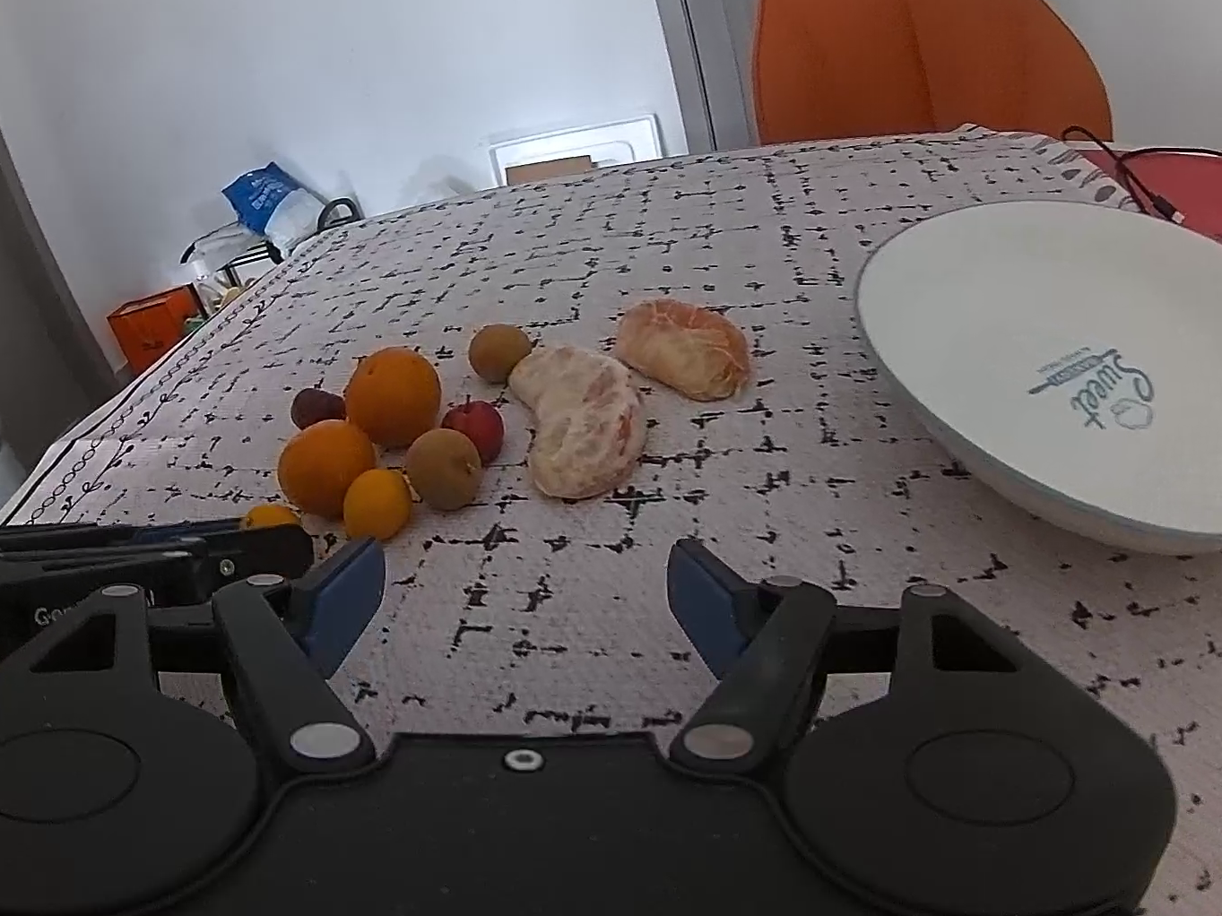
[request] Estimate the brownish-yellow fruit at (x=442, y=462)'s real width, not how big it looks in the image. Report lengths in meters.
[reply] 0.026 meters.
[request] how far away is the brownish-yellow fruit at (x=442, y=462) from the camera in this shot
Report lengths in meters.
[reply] 0.228 meters.
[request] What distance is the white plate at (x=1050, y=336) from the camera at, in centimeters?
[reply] 20.4 centimeters.
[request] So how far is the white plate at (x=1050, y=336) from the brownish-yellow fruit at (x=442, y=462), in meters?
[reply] 0.242 meters.
